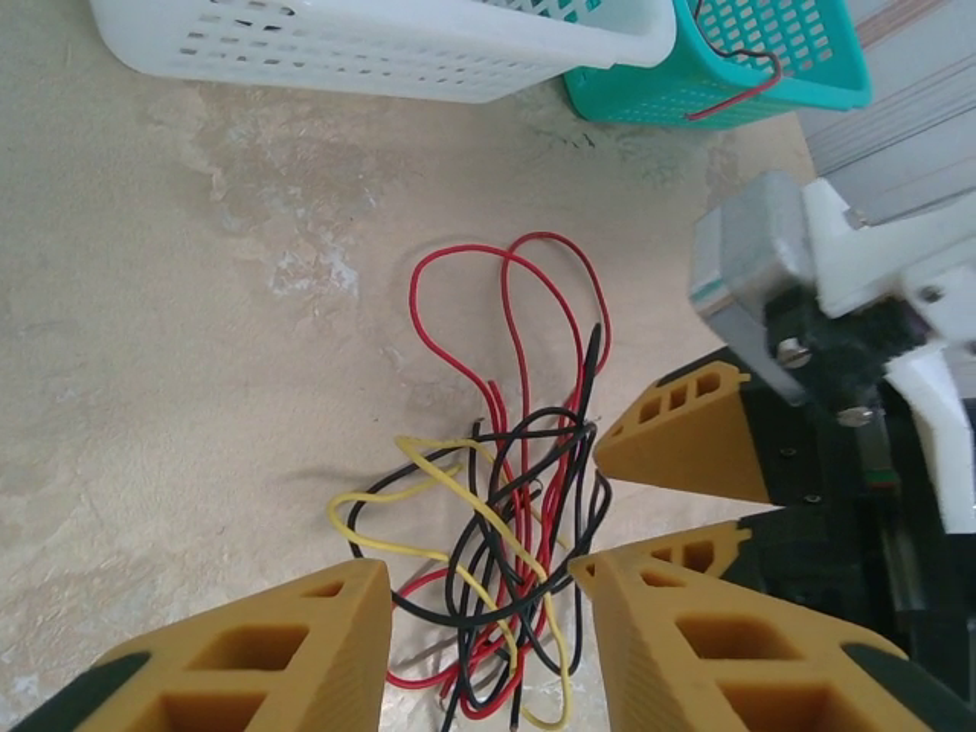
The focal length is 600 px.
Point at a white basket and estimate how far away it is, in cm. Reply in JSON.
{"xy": [238, 41], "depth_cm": 20.5}
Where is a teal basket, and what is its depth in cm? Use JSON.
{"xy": [812, 37], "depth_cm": 46.2}
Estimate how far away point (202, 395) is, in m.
0.222
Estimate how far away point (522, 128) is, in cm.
36.2
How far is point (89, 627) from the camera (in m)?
0.187
